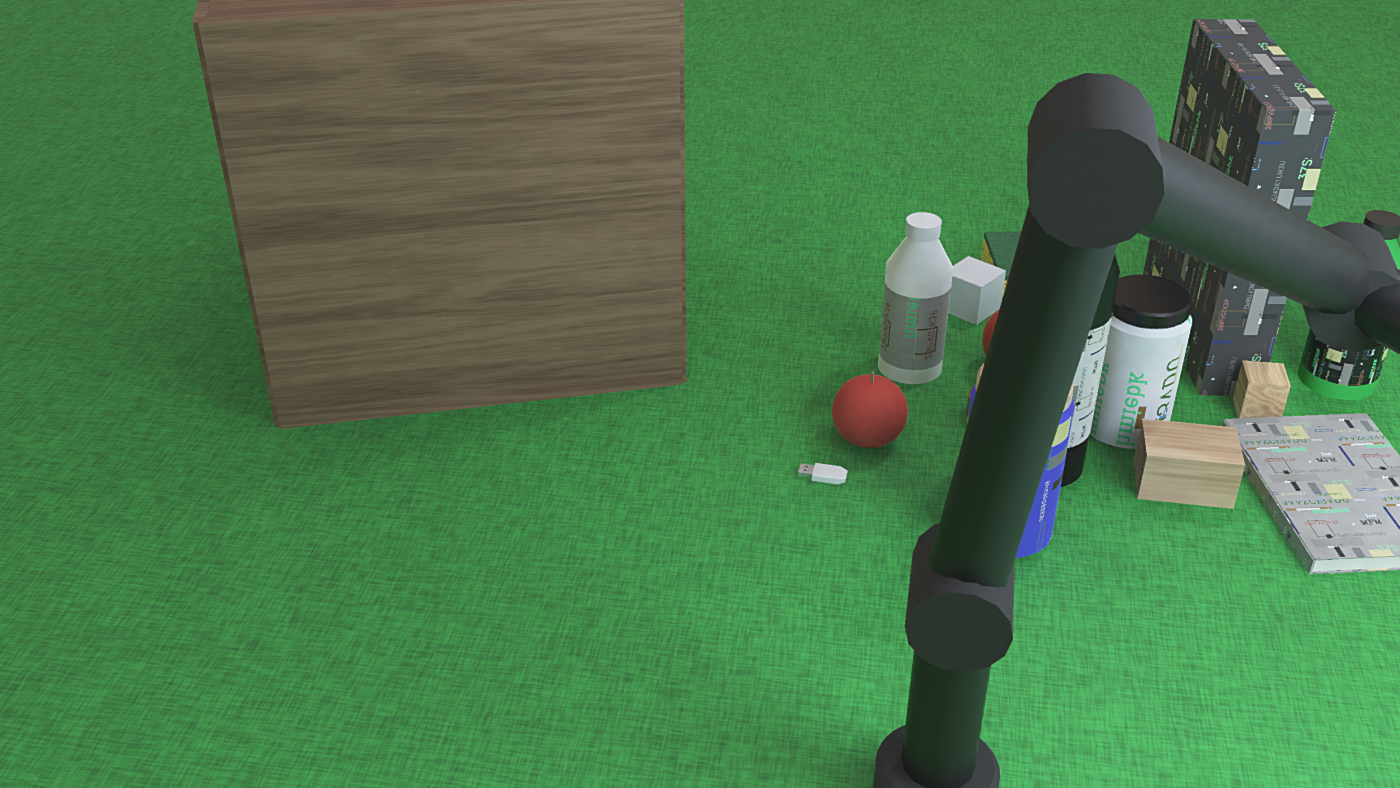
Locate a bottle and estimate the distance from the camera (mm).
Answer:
[915, 304], 1253 mm

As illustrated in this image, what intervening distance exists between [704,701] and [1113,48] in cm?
134.6

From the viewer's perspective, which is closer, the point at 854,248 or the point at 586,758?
the point at 586,758

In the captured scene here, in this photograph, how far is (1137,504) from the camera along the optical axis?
1156 millimetres

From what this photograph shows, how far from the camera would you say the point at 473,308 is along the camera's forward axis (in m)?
1.214

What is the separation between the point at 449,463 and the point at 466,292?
0.471 feet

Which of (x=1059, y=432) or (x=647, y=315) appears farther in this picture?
(x=647, y=315)

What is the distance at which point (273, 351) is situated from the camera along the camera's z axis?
1.200 m

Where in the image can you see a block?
(1261, 390)

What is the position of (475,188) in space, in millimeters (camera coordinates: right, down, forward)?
(-180, -165, 1154)

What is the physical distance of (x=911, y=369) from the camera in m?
1.291

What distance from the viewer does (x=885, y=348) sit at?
129.6 cm

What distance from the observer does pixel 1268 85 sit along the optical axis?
3.841 ft

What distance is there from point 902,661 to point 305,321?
56.0 cm

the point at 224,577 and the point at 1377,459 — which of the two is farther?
the point at 1377,459

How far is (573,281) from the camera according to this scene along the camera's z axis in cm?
121.8

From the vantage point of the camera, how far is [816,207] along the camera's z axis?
5.214ft

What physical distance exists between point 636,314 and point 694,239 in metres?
0.299

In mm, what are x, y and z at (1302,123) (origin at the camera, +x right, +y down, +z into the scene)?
(476, -214, 1137)
